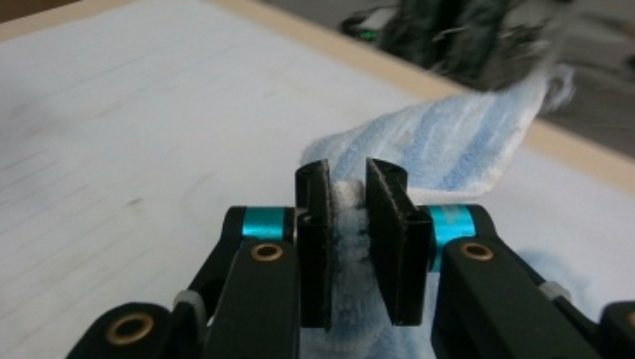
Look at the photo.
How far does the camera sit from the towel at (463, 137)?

14 centimeters

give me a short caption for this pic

gripper pinching a striped cloth

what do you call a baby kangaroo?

a joey

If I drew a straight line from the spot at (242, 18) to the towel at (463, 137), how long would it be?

40 centimeters

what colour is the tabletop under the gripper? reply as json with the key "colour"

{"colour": "white"}

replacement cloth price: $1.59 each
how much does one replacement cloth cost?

one replacement cloth costs $1.59.

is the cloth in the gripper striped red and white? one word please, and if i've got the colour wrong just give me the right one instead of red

blue

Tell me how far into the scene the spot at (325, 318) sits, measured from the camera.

8 centimeters

